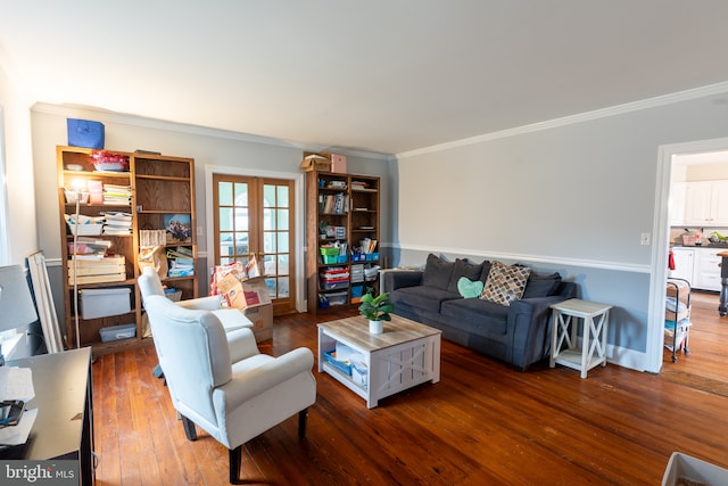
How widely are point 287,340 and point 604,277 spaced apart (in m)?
3.32

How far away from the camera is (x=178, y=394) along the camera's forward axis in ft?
6.40

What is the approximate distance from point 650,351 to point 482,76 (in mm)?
2817

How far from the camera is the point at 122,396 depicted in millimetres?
2572

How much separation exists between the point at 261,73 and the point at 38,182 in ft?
8.22

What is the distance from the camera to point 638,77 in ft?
8.18

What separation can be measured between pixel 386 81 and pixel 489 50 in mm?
784

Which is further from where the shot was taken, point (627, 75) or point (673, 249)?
point (673, 249)

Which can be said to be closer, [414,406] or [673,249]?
[414,406]

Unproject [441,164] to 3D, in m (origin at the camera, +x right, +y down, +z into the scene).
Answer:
(1.11, -1.12, 4.83)

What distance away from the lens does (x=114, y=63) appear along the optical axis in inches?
91.4

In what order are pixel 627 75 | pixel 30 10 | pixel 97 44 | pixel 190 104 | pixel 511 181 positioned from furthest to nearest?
pixel 511 181 → pixel 190 104 → pixel 627 75 → pixel 97 44 → pixel 30 10

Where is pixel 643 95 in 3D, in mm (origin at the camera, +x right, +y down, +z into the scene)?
(2340, -1239, 2836)

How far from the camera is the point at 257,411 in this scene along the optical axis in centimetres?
178

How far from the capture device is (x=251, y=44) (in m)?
2.07

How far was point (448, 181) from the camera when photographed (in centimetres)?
475

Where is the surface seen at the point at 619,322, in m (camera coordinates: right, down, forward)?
(2.43, 0.76, 3.21)

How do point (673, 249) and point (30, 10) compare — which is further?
point (673, 249)

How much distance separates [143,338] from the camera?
3.54m

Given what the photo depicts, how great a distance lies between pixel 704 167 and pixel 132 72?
8.95 m

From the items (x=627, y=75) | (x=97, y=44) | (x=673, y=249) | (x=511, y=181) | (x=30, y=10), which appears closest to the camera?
(x=30, y=10)

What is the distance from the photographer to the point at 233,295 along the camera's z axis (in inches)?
142

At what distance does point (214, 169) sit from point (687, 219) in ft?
27.6
